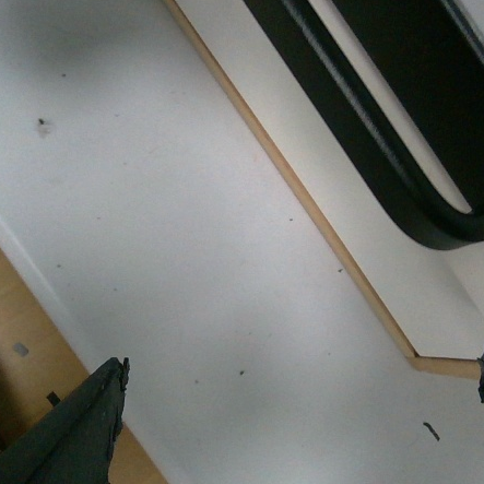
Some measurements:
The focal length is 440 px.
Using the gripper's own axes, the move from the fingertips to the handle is 2 millimeters to the right, 69 millimeters up and 55 millimeters forward.
